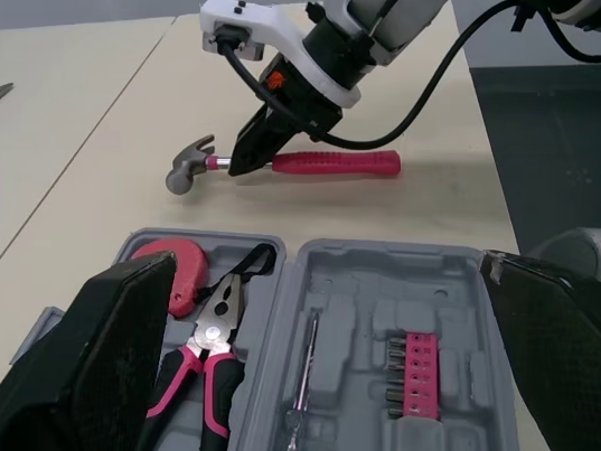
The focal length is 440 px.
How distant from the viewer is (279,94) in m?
0.30

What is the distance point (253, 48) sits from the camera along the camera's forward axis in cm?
29.2

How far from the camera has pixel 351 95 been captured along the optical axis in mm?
303

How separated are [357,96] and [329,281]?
13.0cm

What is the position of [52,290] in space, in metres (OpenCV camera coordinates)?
(-0.181, 0.047, 0.320)

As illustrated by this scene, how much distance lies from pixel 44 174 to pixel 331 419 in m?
0.36

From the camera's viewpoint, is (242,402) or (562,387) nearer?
(562,387)

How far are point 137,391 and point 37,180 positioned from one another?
413 millimetres

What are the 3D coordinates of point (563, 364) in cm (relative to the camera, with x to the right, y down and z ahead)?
(4.3, 2.3, 7.3)

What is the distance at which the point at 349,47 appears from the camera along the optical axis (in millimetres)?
278

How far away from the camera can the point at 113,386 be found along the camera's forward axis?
0.07m

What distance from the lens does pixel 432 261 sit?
27.9 cm

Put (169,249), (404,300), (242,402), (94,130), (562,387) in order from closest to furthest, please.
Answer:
(562,387) < (242,402) < (404,300) < (169,249) < (94,130)

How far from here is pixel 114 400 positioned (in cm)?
6.7

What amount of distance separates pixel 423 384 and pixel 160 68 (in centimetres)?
48.2

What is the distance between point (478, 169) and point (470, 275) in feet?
0.38

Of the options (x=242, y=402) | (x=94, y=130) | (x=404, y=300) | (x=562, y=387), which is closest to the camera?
(x=562, y=387)

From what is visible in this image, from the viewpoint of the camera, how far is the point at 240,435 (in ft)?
0.72

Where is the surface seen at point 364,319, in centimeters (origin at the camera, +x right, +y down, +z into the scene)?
(3.8, 5.5, 26.2)

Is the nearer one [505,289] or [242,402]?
[505,289]

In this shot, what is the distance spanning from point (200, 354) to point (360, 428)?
0.10 m

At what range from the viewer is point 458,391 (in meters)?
0.23

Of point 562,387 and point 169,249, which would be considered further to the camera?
point 169,249
